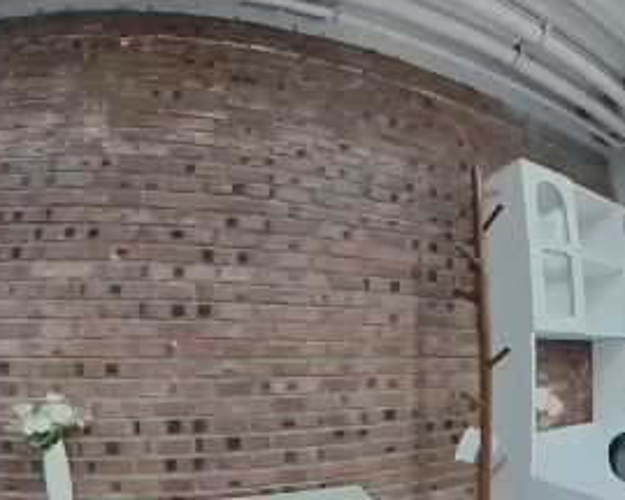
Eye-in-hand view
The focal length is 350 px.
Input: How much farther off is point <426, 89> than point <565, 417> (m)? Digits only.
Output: 0.39
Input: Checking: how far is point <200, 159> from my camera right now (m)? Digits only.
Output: 1.24
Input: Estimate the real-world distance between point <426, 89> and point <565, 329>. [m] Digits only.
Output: 1.23
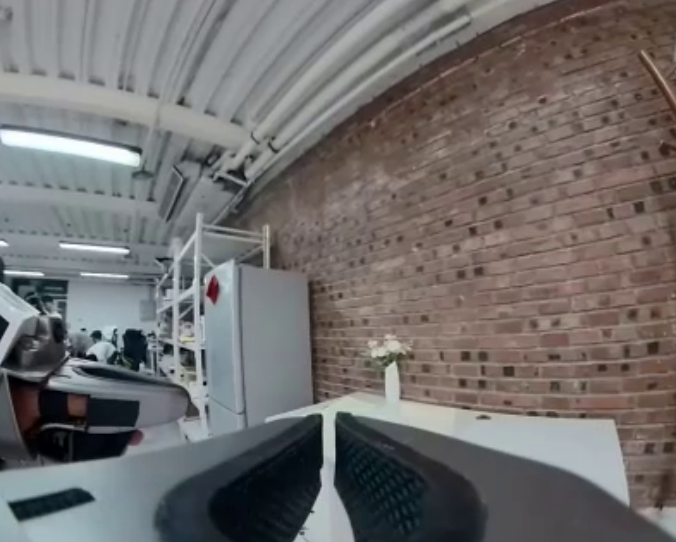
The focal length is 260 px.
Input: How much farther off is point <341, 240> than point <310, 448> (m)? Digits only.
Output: 1.52
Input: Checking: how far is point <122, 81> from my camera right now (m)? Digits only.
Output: 1.35
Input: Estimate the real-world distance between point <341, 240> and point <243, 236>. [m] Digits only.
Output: 0.95
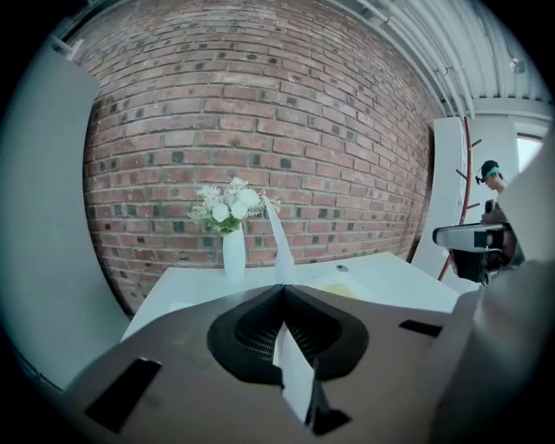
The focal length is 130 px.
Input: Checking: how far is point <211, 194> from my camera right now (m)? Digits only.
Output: 0.28
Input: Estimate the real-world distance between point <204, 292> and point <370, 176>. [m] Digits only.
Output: 0.84
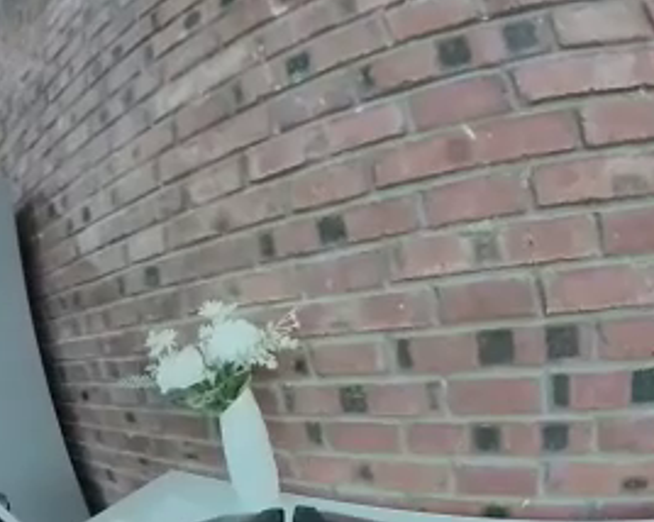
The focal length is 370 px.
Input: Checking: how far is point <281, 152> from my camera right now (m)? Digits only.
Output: 0.51
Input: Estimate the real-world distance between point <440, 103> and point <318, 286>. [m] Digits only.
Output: 0.28
